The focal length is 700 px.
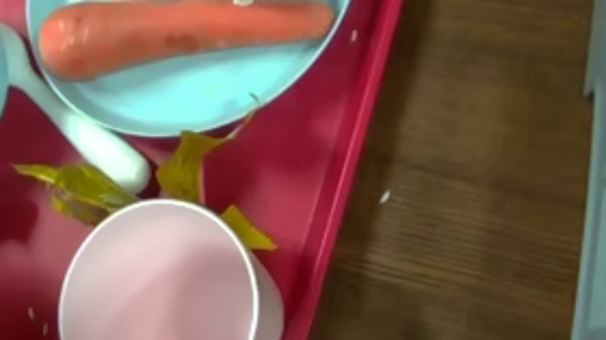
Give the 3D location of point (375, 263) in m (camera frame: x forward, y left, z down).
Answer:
(0.320, -0.031, 0.041)

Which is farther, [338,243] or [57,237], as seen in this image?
[57,237]

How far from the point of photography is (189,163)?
32.8 cm

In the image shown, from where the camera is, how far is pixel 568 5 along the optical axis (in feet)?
1.075

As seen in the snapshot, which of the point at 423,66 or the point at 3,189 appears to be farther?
the point at 3,189

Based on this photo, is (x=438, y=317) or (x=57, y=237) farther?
(x=57, y=237)

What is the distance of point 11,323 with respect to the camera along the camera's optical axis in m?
0.352

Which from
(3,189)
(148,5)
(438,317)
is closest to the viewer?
(438,317)

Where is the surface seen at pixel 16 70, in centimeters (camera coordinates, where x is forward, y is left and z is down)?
(37.1, 15.9, -5.5)

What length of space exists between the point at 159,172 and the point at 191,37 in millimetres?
69

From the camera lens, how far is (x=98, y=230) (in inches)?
10.08

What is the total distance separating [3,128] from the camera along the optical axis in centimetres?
38.0

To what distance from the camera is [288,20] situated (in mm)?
330

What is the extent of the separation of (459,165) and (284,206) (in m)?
0.081

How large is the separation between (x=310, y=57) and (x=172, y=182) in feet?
0.286

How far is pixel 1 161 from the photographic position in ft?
1.231

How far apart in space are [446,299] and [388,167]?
6.3cm

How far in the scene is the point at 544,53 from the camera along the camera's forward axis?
0.325 metres

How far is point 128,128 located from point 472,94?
0.165 meters

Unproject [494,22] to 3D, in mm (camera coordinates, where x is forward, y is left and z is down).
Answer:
(334, -88, -69)

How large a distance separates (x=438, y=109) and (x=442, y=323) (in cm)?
9.5

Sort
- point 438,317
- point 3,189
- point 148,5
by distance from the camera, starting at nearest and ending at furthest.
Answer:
1. point 438,317
2. point 148,5
3. point 3,189

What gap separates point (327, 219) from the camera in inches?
12.33
